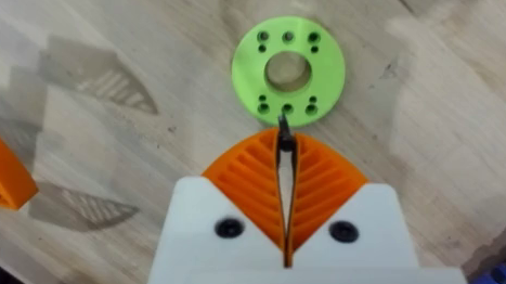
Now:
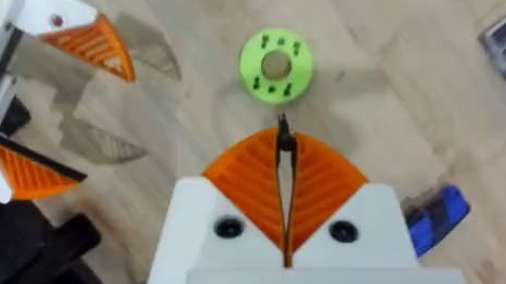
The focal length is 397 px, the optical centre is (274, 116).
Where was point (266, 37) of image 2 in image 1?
[263, 35]
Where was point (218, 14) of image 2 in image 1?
[186, 10]
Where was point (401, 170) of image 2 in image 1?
[499, 185]
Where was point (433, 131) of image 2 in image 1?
out of view
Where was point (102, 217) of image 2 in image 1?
out of view
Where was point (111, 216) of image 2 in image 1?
out of view
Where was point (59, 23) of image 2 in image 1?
out of view
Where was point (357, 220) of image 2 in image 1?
on the gripper
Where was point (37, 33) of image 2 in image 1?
out of view
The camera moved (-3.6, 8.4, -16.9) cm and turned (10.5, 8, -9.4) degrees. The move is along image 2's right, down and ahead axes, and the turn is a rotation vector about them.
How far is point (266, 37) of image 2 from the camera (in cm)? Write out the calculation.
In image 1: (263, 35)
Lens distortion: small
Without the rotation = (263, 35) rotated by (-10.5, -8, 9.4) degrees = (215, 103)
Parallax in y = 103 - 37 = 66 px
Pixels from centre = 103 - 116 = -13 px
Depth = (focal length * move down - pixels from centre * move ahead) / parallax = (397 * 8.4 - (-13) * (-16.9)) / 66 = (3334.8 - 219.7) / 66 = 3115.1 / 66 = 47.2 cm
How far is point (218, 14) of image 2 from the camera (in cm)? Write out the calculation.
In image 1: (186, 10)
Lens distortion: small
Without the rotation = (186, 10) rotated by (-10.5, -8, 9.4) degrees = (143, 65)
Parallax in x = 143 - 218 = -75 px
Pixels from centre = 143 - 274 = -131 px
Depth = (focal length * move right - pixels from centre * move ahead) / parallax = (397 * (-3.6) - (-131) * (-16.9)) / (-75) = (-1429.2 - 2213.9) / (-75) = -3643.1 / (-75) = 48.6 cm
